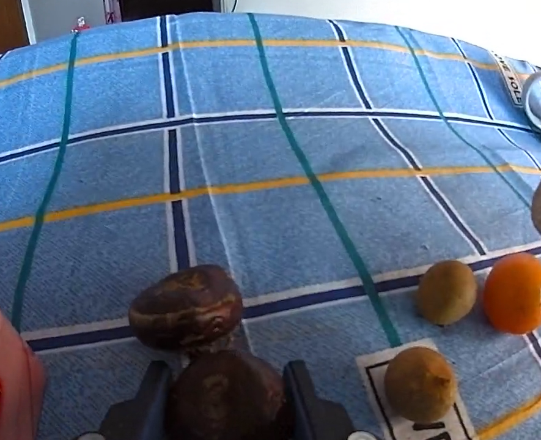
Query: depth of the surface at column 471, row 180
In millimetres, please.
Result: 237 millimetres
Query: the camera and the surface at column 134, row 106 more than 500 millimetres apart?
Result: no
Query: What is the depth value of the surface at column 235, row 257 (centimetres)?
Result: 16.3 centimetres
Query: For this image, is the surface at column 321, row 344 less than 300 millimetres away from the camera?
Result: yes
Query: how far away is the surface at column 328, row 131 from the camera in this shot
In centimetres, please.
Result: 26.2 centimetres
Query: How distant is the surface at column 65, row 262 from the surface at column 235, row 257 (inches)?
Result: 3.1 inches
